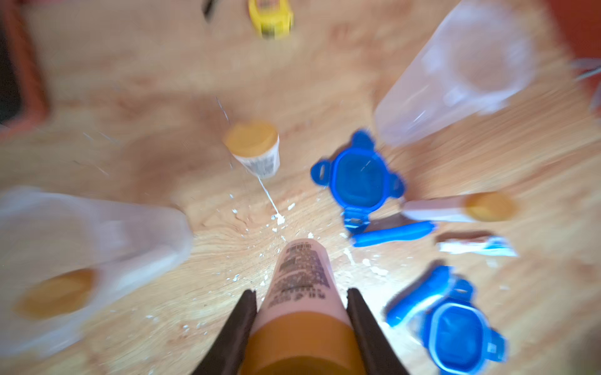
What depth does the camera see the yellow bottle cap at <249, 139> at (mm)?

164

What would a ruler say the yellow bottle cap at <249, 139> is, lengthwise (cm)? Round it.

4

